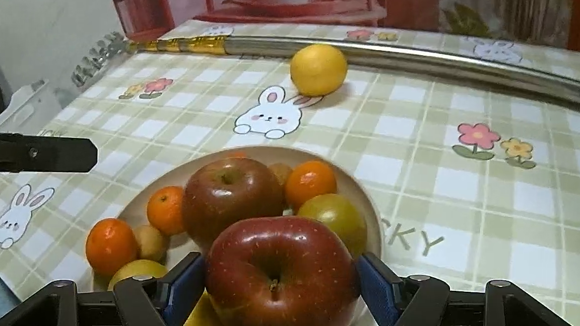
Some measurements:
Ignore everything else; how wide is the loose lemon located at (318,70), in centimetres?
around 6.0 centimetres
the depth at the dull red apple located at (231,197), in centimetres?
around 21.8 centimetres
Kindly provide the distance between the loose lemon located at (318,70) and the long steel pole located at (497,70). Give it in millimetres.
around 198 millimetres
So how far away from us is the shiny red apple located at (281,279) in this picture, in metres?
around 0.127 metres
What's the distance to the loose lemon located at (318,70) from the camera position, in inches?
around 14.4 inches
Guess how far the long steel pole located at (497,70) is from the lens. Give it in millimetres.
around 343 millimetres
